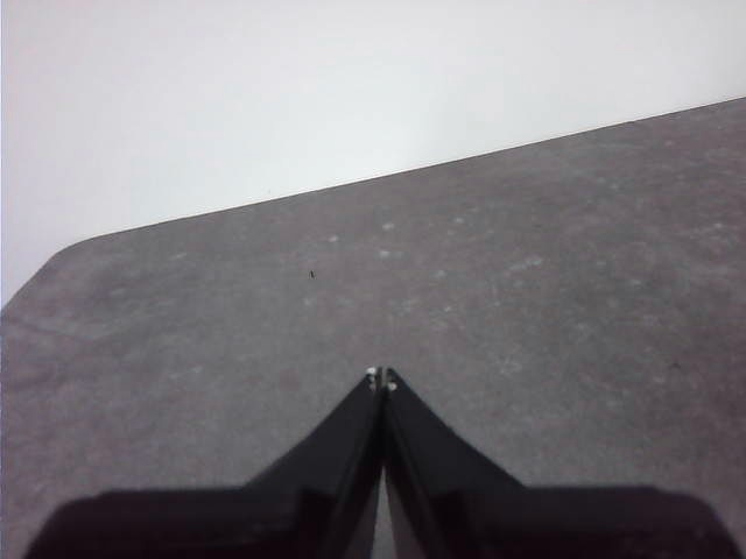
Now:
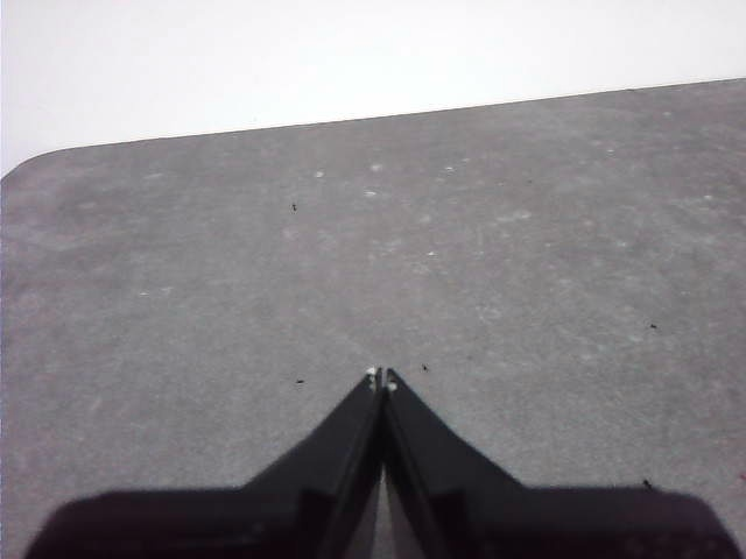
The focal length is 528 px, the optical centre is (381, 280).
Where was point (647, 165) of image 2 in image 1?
[654, 198]
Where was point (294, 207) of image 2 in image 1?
[312, 275]
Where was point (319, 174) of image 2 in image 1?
[334, 238]
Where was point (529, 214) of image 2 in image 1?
[541, 260]
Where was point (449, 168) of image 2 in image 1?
[458, 220]
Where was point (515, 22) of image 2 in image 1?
[508, 74]
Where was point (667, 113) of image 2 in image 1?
[668, 142]
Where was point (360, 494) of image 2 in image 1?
on the gripper
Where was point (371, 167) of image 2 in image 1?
[382, 226]
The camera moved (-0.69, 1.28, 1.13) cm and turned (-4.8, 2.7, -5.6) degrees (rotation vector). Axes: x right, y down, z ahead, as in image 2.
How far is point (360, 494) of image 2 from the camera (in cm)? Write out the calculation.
Match in image 1: it moves with the camera, so can't triangulate
Depth by eye ≈ 9.7 cm
